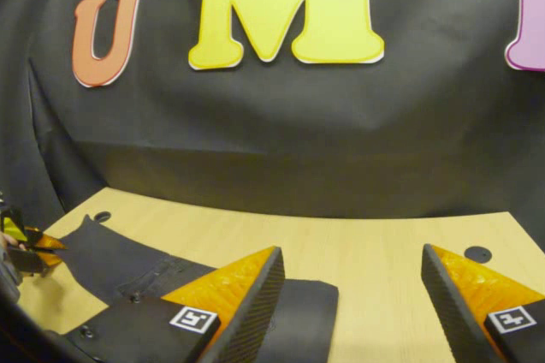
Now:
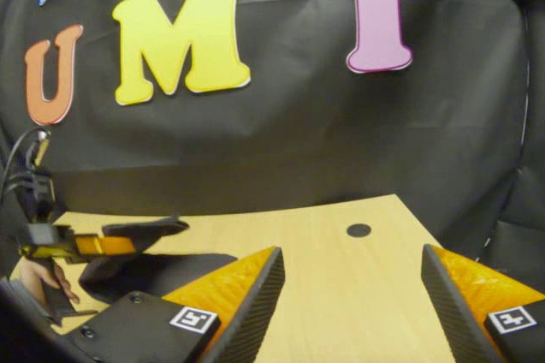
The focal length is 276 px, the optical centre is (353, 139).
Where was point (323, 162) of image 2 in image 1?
[453, 168]
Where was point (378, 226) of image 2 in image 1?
[502, 250]
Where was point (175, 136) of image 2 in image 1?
[268, 116]
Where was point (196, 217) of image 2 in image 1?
[276, 217]
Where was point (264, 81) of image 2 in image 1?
[401, 61]
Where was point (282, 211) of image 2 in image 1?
[387, 220]
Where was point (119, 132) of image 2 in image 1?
[188, 103]
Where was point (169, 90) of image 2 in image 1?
[267, 55]
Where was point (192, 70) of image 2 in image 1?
[304, 33]
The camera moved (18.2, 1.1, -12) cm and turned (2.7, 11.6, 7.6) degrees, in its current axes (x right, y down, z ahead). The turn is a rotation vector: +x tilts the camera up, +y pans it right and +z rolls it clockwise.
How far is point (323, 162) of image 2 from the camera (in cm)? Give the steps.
Same point in image 1: (453, 168)
Lens distortion: too large to triangulate
Depth by eye: about 71.0 cm
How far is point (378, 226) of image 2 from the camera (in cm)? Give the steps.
Same point in image 1: (502, 250)
Lens distortion: too large to triangulate
Depth by eye: about 63.6 cm
